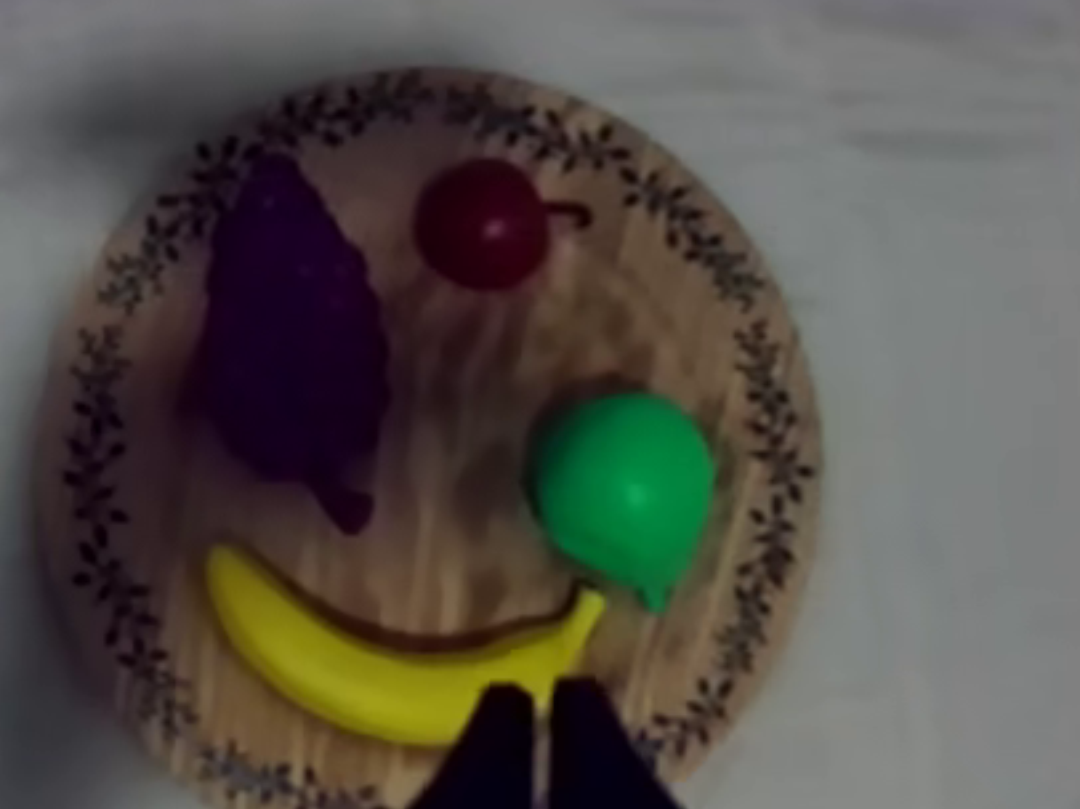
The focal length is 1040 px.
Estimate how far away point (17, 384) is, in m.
0.328
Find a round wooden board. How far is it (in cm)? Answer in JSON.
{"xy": [650, 310], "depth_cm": 40.7}
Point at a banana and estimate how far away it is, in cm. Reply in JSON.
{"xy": [395, 695], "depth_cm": 34.4}
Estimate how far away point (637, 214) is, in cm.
40.1
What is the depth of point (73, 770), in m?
0.337
